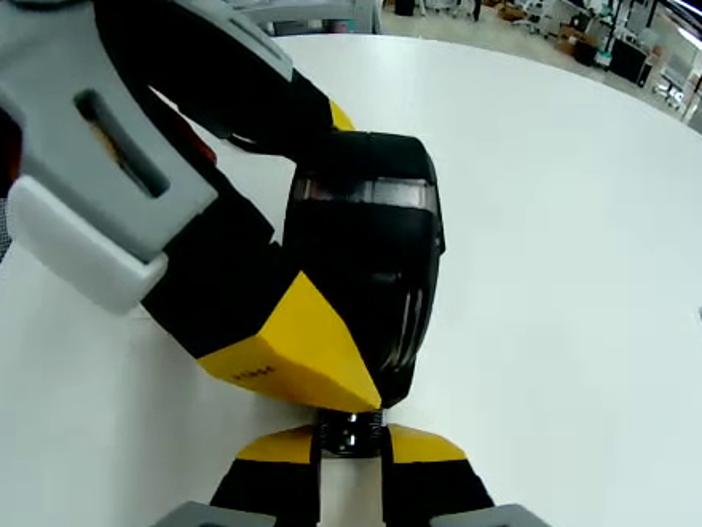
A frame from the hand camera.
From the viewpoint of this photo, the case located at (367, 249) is 8.5 cm away.
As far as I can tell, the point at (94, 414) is 11.9 cm from the camera.
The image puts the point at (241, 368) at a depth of 6.6 cm.
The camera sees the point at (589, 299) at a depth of 16.3 cm.
